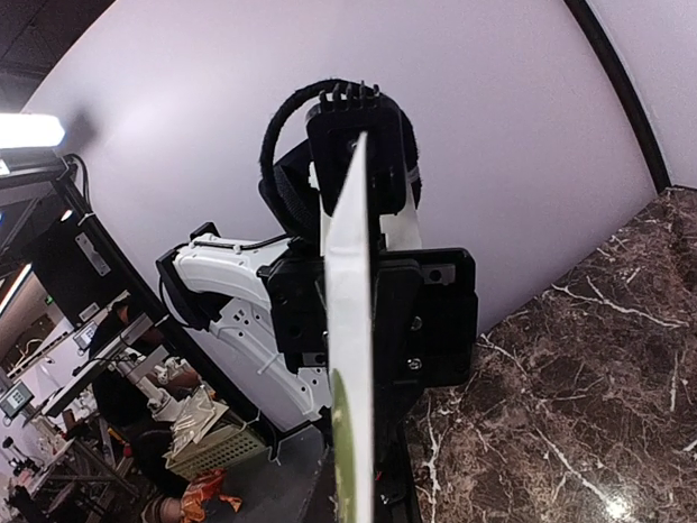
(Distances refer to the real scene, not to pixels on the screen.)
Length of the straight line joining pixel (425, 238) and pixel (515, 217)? It's about 175 millimetres.
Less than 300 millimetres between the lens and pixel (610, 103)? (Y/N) N
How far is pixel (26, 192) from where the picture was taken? Close to 509 millimetres.
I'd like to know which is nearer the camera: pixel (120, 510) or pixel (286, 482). The nearer one is pixel (286, 482).
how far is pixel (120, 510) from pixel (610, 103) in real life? About 3880 millimetres.
